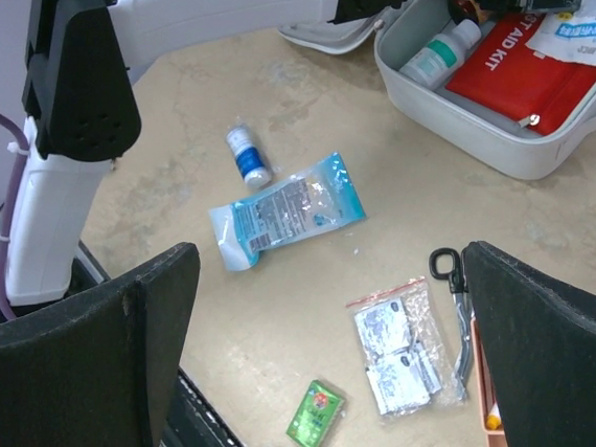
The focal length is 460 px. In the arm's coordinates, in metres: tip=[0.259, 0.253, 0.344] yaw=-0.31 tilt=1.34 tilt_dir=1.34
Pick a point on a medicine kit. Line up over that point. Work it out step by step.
Medicine kit: at (523, 148)
Spot straight below the gripper: (449, 354)
Gap right in the image ≈ 0.091 m
Gap up in the image ≈ 0.167 m
Image right, in the arm's axes = (cos(yaw), sin(yaw)) = (cos(-0.31), sin(-0.31)) = (0.952, -0.305)
Image up, in the arm's axes = (-sin(yaw), cos(yaw)) = (0.305, 0.952)
Move = gap right × image right + gap up × image up = 0.091 × (0.952, -0.305) + 0.167 × (0.305, 0.952) = (0.138, 0.131) m
Goal = tip + move = (0.259, 0.253) + (0.138, 0.131) = (0.397, 0.384) m
Length of the move = √(0.138² + 0.131²) = 0.190 m
Lined up before moving (within 0.02 m)? 0.190 ≥ 0.02, so no
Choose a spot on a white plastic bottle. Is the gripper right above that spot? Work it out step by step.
White plastic bottle: at (437, 60)
Spot straight below the gripper: (449, 354)
Gap right in the image ≈ 0.024 m (as if seen from straight overhead; perspective puts the point's pixel left of the landing spot)
Gap up in the image ≈ 0.302 m
Image right, in the arm's axes = (cos(yaw), sin(yaw)) = (cos(-0.31), sin(-0.31)) = (0.952, -0.305)
Image up, in the arm's axes = (-sin(yaw), cos(yaw)) = (0.305, 0.952)
Move = gap right × image right + gap up × image up = 0.024 × (0.952, -0.305) + 0.302 × (0.305, 0.952) = (0.115, 0.280) m
Goal = tip + move = (0.259, 0.253) + (0.115, 0.280) = (0.374, 0.533) m
Length of the move = √(0.115² + 0.280²) = 0.303 m
Lined up (within 0.02 m)? 0.303 ≥ 0.02, so no
